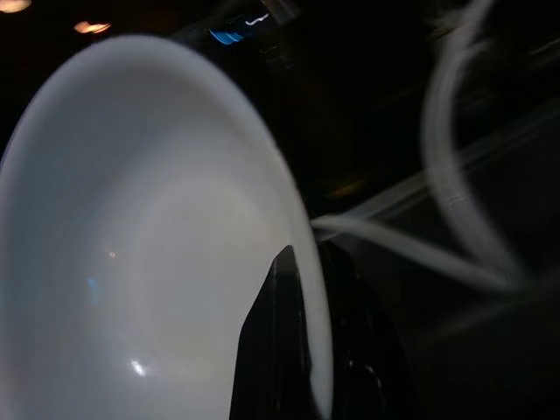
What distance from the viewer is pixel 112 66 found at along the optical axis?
0.093 m

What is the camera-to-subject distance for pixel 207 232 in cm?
12.0

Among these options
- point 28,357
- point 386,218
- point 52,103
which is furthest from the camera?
point 386,218

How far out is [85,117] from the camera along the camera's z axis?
0.356 ft

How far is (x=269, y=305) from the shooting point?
6.8 cm

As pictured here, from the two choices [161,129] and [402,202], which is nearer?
[161,129]

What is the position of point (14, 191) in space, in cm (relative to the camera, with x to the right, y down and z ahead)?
(-8.8, -0.6, 11.9)

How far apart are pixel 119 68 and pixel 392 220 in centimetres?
36.3

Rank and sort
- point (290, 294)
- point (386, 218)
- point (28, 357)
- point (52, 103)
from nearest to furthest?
point (290, 294), point (52, 103), point (28, 357), point (386, 218)

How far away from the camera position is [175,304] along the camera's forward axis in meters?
0.130

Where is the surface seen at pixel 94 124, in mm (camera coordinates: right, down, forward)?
(-57, -26, 110)

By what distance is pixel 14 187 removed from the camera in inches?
4.66

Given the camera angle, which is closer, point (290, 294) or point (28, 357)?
point (290, 294)

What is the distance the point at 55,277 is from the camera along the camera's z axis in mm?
139

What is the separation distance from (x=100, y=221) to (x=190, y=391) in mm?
72

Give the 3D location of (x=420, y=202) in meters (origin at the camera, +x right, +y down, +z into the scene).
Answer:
(0.162, -0.007, 0.403)

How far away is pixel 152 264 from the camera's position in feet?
0.438

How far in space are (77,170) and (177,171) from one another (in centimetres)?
3.5

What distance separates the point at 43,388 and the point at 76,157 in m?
0.084

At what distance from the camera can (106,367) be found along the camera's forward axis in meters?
0.134

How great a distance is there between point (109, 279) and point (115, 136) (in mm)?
60

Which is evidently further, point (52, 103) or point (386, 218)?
point (386, 218)
